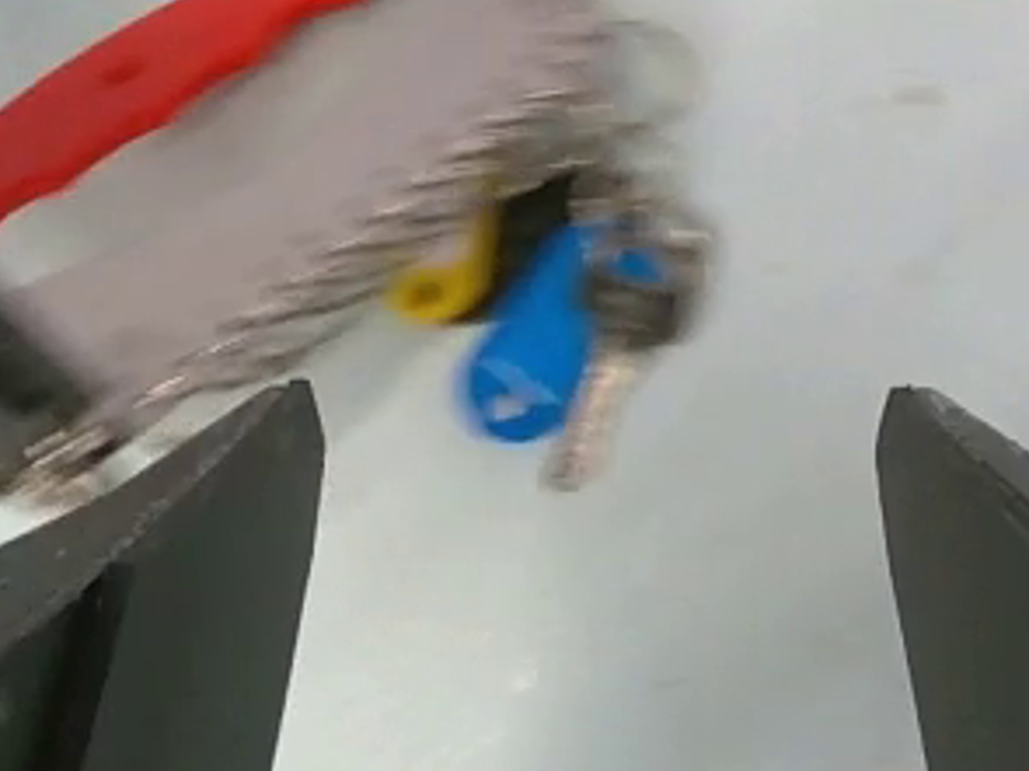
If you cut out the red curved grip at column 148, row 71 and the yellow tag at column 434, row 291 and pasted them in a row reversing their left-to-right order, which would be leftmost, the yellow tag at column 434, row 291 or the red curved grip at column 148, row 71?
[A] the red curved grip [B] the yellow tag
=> [B]
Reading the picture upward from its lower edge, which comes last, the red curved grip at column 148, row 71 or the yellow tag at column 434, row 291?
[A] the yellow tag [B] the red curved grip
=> [B]
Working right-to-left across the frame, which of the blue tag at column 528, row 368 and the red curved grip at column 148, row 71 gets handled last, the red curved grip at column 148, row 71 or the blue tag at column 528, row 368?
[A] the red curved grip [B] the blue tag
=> [A]
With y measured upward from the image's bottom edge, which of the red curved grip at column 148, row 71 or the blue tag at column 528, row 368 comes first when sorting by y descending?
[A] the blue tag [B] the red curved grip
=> [B]
